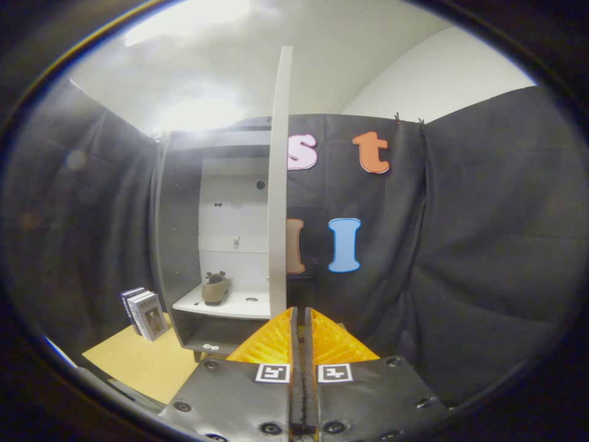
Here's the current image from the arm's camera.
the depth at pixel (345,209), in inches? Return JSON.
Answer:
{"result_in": 36.3}
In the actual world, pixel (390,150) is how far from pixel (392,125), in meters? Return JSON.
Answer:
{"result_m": 0.188}
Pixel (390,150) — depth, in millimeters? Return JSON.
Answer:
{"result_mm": 877}
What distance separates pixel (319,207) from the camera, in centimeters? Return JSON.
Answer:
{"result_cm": 93.2}
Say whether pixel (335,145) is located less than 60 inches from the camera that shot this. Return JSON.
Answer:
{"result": true}
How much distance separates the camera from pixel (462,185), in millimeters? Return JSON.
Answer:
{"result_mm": 640}
